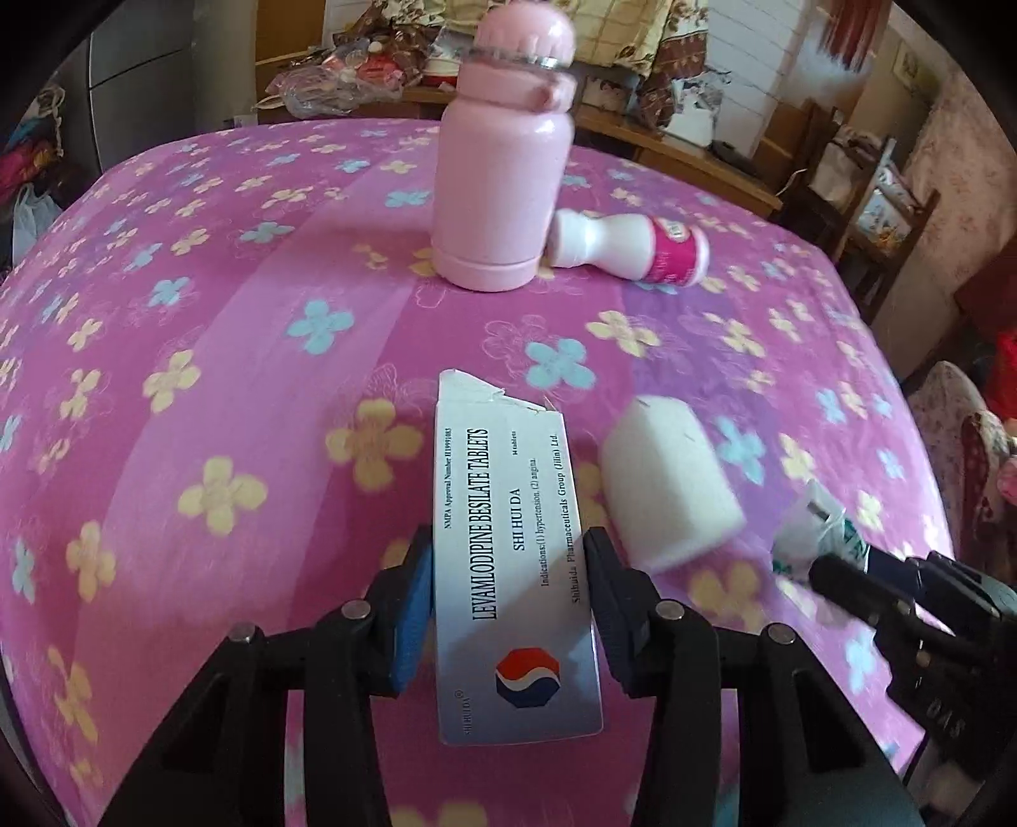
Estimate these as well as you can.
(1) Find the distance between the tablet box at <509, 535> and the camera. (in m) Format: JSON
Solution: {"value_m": 0.110}
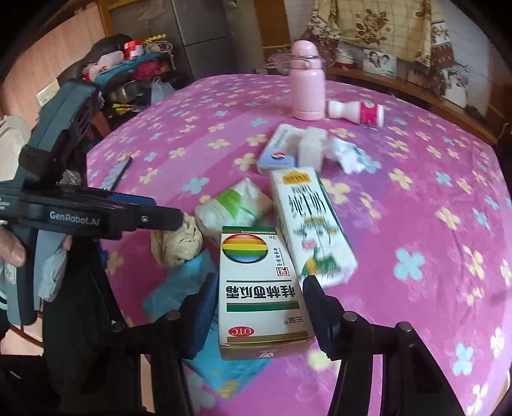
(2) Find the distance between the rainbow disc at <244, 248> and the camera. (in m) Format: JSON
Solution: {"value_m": 0.137}
